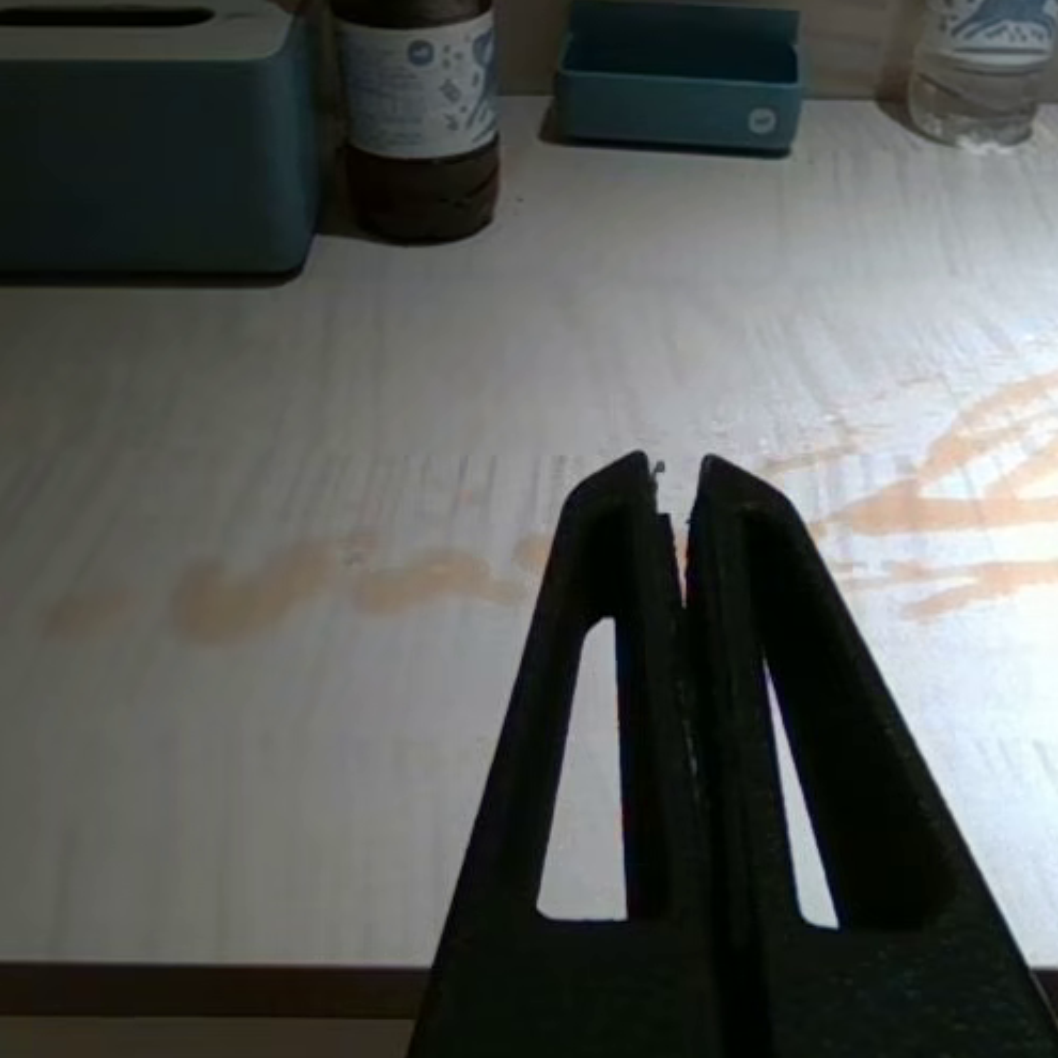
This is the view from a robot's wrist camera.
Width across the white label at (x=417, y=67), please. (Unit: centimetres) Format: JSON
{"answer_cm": 5.4}
